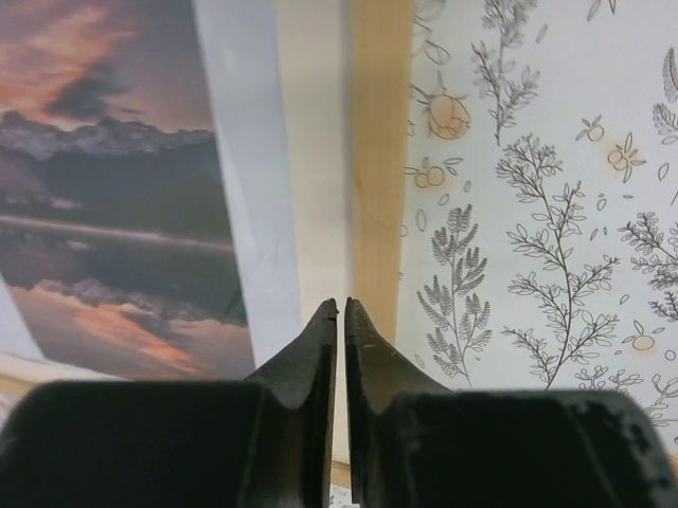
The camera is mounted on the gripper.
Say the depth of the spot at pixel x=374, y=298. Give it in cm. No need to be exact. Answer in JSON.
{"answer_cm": 23}

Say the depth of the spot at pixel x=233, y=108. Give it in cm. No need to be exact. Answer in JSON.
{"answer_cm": 19}

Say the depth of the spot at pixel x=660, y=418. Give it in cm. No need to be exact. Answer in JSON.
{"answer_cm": 22}

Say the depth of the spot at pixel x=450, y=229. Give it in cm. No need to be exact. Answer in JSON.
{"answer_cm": 20}

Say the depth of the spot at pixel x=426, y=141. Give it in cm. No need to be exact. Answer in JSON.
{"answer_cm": 18}

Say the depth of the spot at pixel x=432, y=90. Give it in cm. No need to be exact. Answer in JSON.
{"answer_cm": 17}

